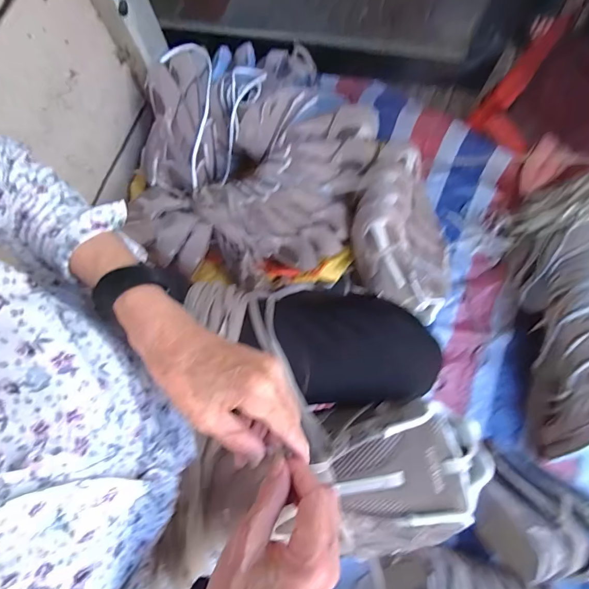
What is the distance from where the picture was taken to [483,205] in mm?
917

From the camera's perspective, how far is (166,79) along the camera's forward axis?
2.486ft

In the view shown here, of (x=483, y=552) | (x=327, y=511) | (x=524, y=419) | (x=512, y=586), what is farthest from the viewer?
(x=524, y=419)

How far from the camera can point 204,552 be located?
1.098 ft

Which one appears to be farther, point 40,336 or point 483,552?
point 483,552

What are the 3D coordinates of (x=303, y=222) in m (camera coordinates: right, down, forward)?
(0.020, -0.141, 0.763)

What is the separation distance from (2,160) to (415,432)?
0.41 m

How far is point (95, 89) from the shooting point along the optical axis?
71.3 cm

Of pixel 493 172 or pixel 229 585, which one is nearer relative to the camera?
pixel 229 585

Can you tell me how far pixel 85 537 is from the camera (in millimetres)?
237

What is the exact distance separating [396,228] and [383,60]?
43.3cm

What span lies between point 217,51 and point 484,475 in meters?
0.95

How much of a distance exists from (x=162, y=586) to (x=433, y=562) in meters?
0.48

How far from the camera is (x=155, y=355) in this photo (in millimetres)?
262

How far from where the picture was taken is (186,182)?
2.570ft

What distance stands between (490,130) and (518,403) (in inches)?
25.26

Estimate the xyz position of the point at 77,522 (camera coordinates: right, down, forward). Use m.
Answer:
(-0.137, 0.146, 0.231)

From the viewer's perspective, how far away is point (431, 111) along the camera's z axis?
1.00 metres

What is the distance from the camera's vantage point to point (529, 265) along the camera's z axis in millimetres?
817

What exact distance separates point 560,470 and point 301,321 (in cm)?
73.5

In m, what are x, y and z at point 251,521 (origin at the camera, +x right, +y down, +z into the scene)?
(-0.029, 0.157, 0.248)

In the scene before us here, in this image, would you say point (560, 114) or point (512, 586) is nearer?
point (512, 586)

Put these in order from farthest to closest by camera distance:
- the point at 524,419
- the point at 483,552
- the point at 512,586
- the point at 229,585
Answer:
the point at 524,419 → the point at 483,552 → the point at 512,586 → the point at 229,585
